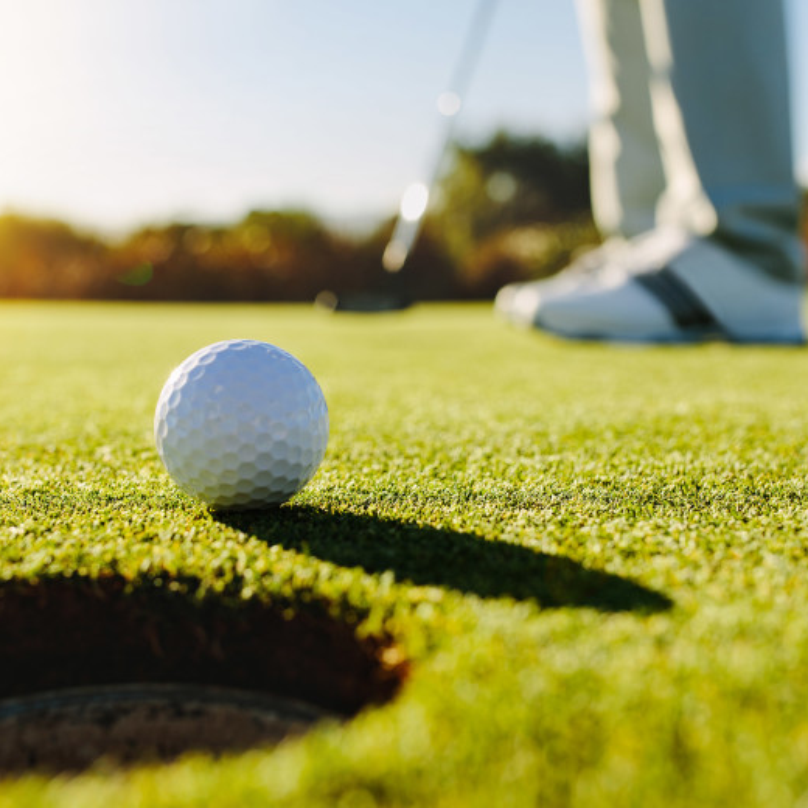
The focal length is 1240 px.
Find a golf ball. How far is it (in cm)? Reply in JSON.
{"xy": [241, 424], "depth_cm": 27.7}
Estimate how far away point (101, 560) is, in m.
0.242
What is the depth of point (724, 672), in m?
0.205
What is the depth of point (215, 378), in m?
0.285
